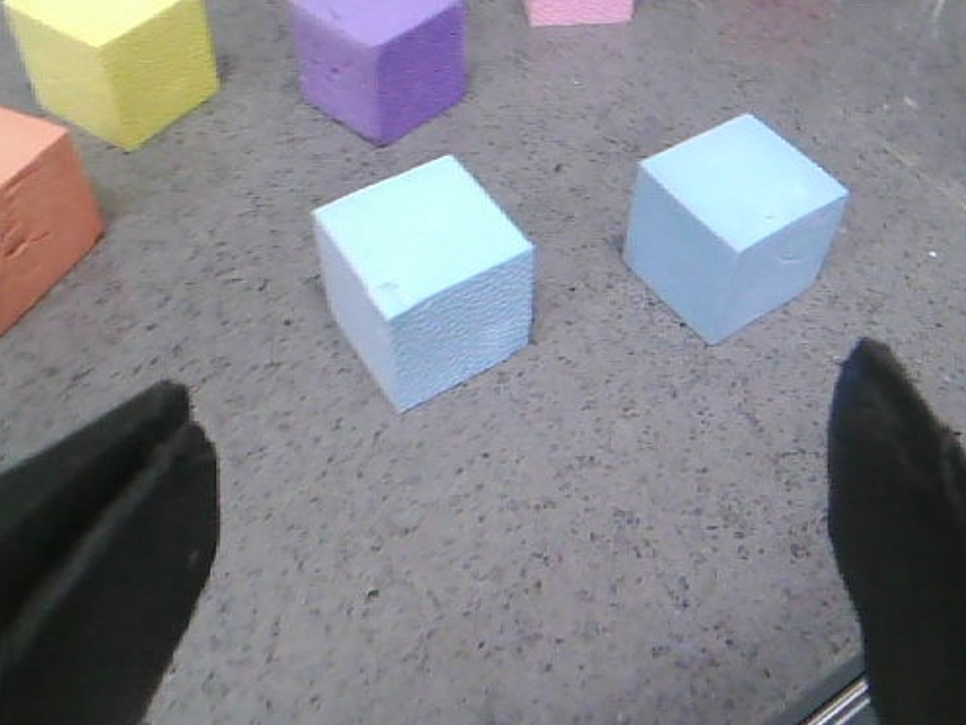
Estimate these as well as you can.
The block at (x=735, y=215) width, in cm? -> approx. 8.1 centimeters
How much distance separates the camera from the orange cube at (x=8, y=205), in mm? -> approx. 362 millimeters
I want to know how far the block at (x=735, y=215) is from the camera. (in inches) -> approx. 14.3 inches
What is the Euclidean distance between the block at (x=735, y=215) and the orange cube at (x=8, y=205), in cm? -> approx. 27.4 centimeters
